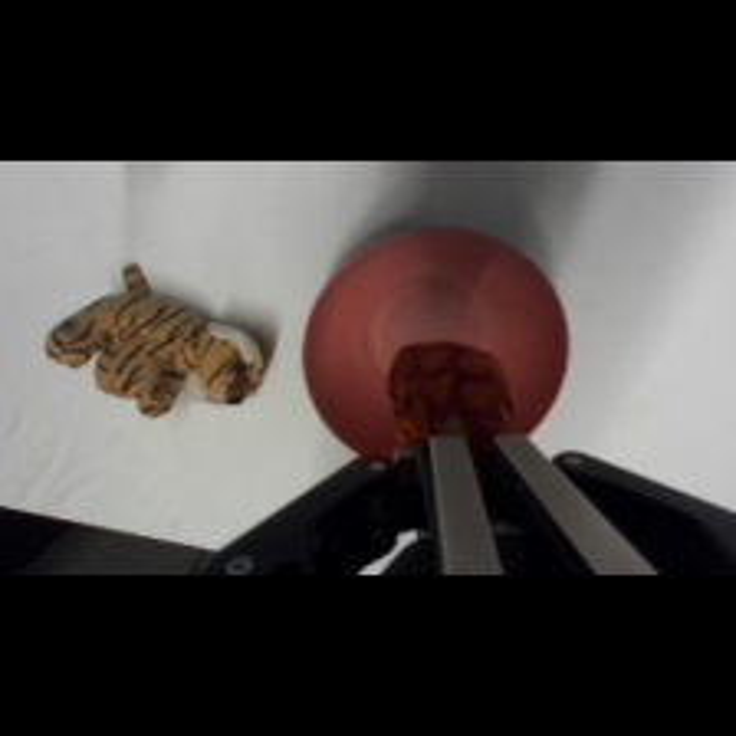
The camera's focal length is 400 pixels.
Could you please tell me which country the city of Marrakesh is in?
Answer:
Morocco
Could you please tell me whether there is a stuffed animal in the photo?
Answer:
Yes, there is a stuffed animal in the photo.
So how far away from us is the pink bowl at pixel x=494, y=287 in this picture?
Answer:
276 mm
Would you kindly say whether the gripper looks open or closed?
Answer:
The gripper looks mostly closed, with only a narrow gap between its fingers.
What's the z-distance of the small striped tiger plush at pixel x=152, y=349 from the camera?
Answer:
266 mm
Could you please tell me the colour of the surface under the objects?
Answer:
The surface is white.
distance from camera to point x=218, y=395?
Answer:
286 mm
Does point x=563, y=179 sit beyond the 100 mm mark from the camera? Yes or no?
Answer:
yes
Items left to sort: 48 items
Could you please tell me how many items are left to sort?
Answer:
48 items
